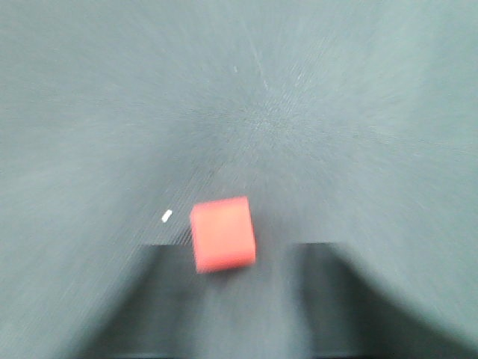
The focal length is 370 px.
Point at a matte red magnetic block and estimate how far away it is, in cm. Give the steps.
Pixel: (222, 234)
Edge pixels: (192, 239), (254, 230)
Span in the image = √((254 − 192)² + (239 − 230)²) = 63 px
True span ≈ 3.9 cm
Distance = focal length × true span / span in the image = 370 × 3.9 / 63 = 22.9 cm
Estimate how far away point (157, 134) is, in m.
0.293
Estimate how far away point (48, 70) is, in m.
0.314
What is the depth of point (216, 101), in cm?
30.5
